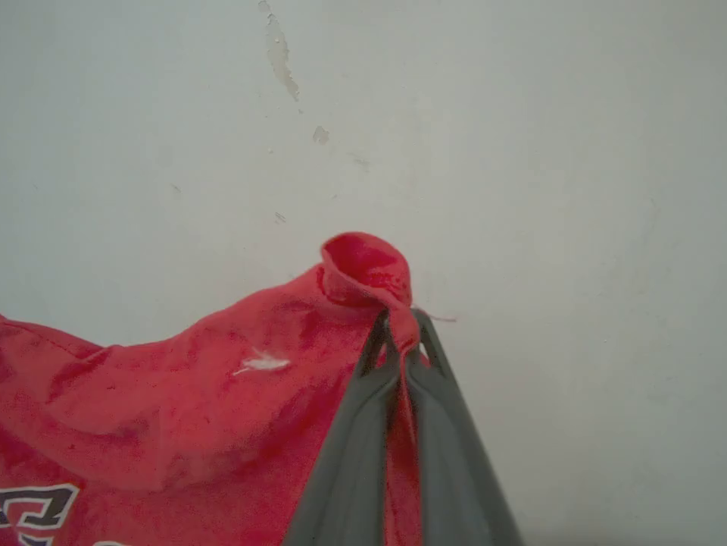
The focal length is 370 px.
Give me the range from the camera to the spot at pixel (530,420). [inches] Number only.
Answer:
17.8
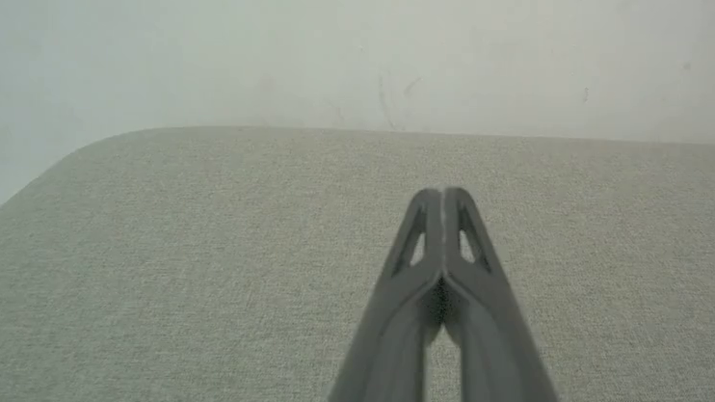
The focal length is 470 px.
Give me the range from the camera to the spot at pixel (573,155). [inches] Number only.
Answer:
15.5
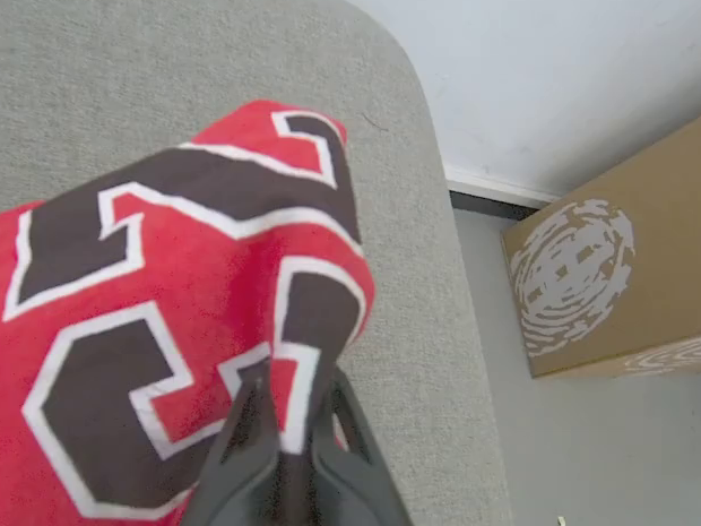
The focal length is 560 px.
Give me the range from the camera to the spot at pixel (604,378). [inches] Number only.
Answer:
35.8
